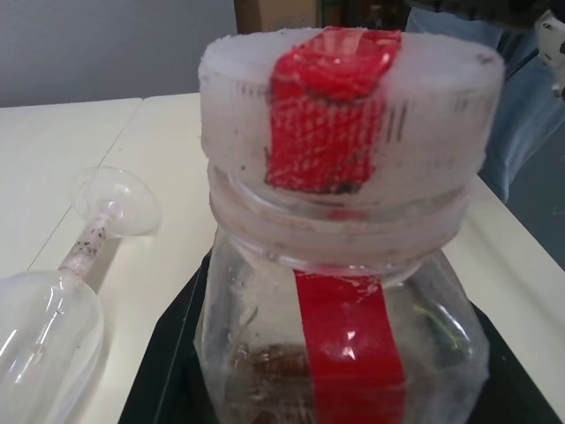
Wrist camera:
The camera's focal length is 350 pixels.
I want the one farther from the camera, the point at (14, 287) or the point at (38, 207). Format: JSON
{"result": "point at (38, 207)"}
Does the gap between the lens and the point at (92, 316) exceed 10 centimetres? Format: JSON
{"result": true}
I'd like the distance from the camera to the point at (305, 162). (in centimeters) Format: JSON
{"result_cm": 7.9}
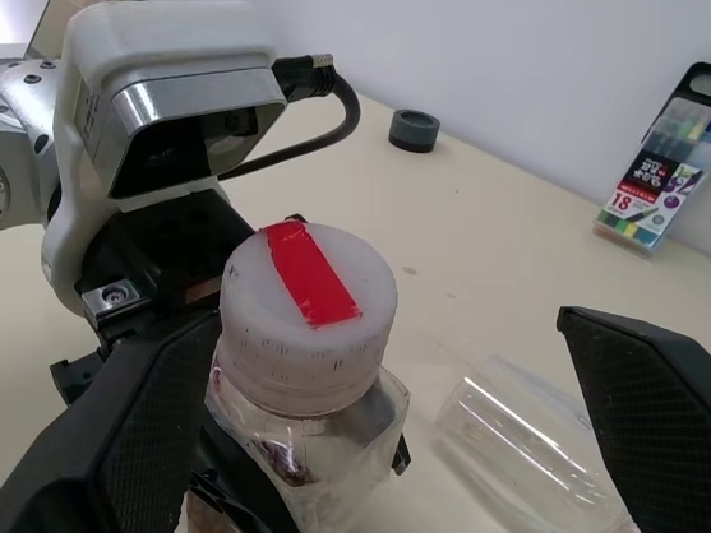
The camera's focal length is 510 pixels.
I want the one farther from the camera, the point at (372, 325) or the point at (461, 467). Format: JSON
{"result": "point at (461, 467)"}
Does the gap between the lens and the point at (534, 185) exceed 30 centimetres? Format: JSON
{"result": true}
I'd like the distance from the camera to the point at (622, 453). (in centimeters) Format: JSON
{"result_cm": 8.2}
